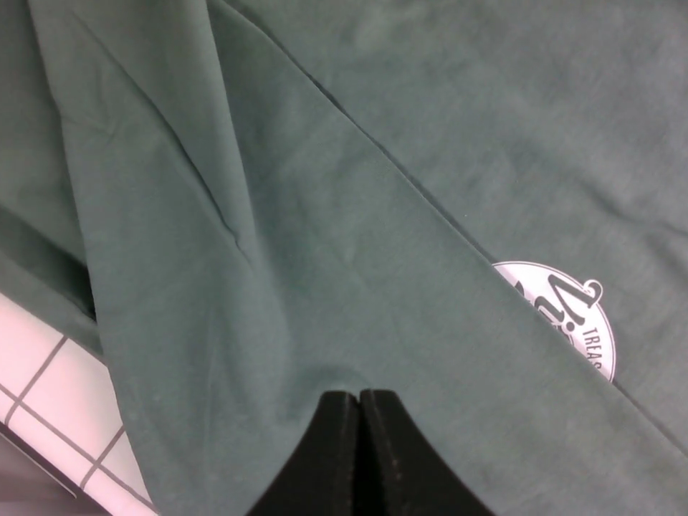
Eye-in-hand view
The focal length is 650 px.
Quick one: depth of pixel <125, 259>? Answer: Close to 29.5 cm.
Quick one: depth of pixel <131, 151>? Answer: Close to 29.5 cm.
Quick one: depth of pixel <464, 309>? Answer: Close to 29.3 cm.
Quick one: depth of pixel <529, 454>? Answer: Close to 29.2 cm.
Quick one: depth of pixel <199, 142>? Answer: Close to 28.3 cm.
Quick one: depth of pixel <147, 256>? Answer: Close to 29.3 cm.
